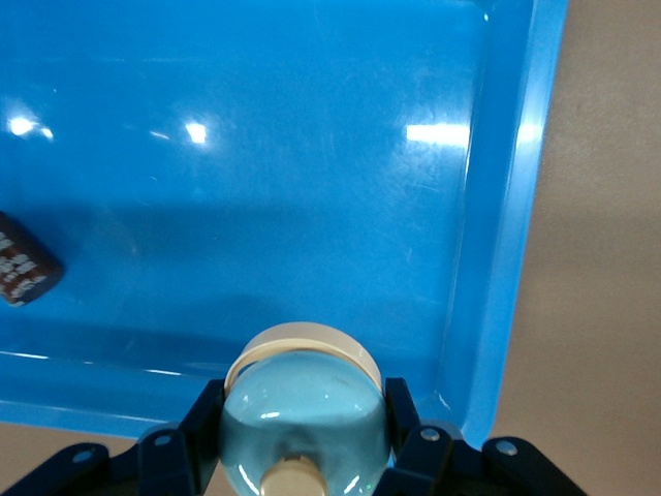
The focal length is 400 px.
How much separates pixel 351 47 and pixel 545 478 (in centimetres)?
19.5

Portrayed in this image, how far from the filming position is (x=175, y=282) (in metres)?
0.231

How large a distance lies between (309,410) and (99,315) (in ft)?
0.588

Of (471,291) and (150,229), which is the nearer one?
(471,291)

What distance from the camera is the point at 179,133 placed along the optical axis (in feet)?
0.708

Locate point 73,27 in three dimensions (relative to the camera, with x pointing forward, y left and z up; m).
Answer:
(0.210, 0.137, 0.118)

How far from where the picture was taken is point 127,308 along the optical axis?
0.236 m

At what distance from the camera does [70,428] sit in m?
0.222

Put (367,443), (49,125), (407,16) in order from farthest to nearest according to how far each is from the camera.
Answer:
(49,125) → (407,16) → (367,443)

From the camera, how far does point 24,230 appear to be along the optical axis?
23.2cm

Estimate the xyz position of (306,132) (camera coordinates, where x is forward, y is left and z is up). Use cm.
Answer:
(21.1, 1.4, 6.2)

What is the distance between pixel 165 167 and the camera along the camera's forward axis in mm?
220

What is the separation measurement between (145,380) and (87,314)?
5.3 cm

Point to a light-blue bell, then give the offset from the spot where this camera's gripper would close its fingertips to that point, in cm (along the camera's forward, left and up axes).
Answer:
(311, 434), offset (-4.7, -0.5, 0.6)

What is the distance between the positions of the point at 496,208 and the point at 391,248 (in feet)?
0.187

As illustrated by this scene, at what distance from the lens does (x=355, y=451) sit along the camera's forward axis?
11.9 centimetres

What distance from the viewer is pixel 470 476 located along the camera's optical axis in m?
0.102

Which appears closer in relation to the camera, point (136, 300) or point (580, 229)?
point (580, 229)
